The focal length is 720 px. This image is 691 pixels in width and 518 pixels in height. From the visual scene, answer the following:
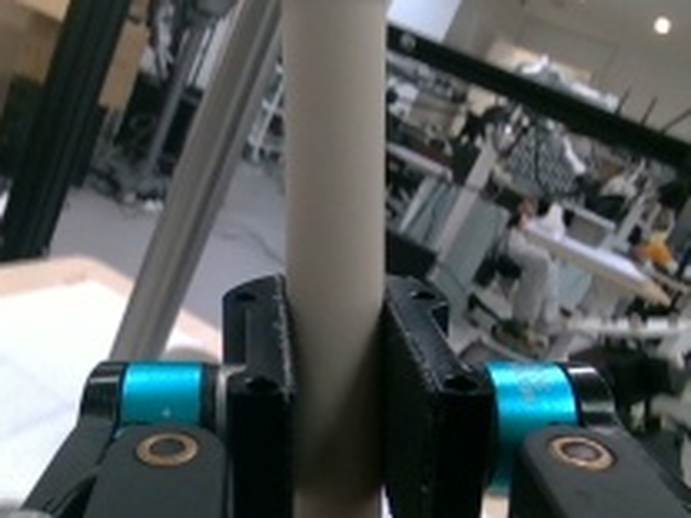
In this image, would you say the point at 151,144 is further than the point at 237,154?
Yes

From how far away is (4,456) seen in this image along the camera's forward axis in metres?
0.371

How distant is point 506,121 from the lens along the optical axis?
125.41 inches

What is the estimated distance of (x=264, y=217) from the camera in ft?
12.525

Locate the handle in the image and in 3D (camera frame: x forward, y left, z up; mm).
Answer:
(337, 244), at (83, 1, 2)

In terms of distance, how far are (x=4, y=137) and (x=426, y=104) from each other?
94.76 inches

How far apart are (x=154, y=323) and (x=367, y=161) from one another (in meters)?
0.182

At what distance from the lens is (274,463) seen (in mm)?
75

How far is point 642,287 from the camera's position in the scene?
105.36 inches

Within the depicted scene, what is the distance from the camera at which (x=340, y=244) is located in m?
0.084

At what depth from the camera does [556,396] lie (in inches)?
3.12

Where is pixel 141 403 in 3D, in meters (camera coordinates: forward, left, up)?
(0.081, 0.024, -0.017)

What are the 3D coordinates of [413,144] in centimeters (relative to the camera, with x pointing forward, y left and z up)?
(421.1, -37.1, 64.4)

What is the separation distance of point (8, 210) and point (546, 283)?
8.916 ft

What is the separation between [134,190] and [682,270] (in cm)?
268.2

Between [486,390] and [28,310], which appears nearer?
[486,390]

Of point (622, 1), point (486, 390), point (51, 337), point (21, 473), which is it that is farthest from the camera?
point (622, 1)

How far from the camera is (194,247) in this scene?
247mm
